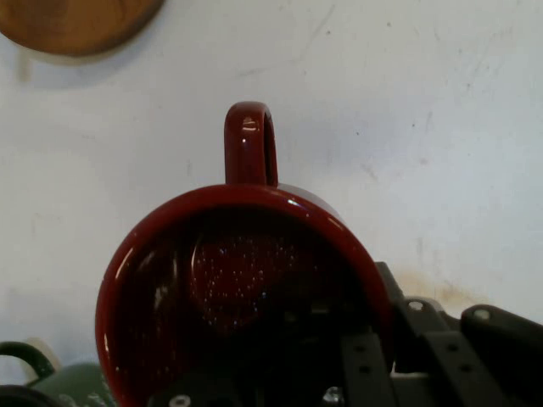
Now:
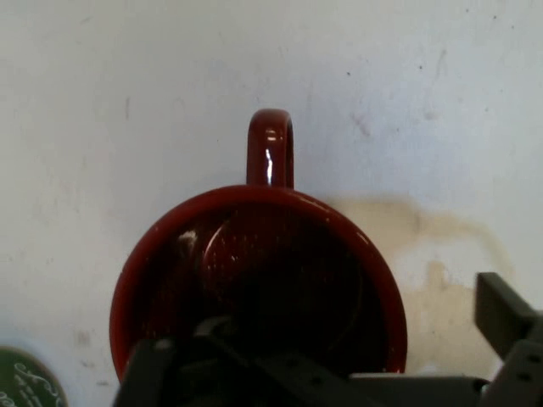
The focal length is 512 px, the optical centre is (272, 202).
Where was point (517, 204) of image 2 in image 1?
[500, 229]
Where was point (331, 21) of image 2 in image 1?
[342, 95]
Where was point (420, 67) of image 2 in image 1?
[413, 125]
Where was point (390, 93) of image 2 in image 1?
[391, 147]
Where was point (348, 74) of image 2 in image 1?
[357, 133]
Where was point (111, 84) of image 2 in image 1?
[177, 151]
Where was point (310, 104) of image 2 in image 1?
[329, 158]
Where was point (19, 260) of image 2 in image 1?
hidden
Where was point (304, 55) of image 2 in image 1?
[322, 122]
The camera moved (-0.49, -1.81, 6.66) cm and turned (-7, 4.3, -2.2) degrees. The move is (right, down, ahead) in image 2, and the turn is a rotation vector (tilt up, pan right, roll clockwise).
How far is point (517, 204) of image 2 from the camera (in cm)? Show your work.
In image 1: (500, 229)
Lens distortion: small
With the camera's turn undone = (500, 229) rotated by (7, -4.3, 2.2) degrees = (455, 174)
Shift in x = 455 − 517 = -62 px
Pixels from centre = 455 − 272 = 183 px
Depth = (focal length × move right − pixels from centre × move ahead) / shift = (512 × (-0.49) − 183 × 6.66) / (-62) = (-250.88 − 1218.78) / (-62) = -1469.66 / (-62) = 23.7 cm
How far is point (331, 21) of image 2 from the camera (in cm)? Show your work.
In image 1: (342, 95)
Lens distortion: small
With the camera's turn undone = (342, 95) rotated by (7, -4.3, 2.2) degrees = (310, 31)
Shift in x = 310 − 331 = -21 px
Pixels from centre = 310 − 272 = 38 px
Depth = (focal length × move right − pixels from centre × move ahead) / shift = (512 × (-0.49) − 38 × 6.66) / (-21) = (-250.88 − 253.08) / (-21) = -503.96 / (-21) = 24.0 cm
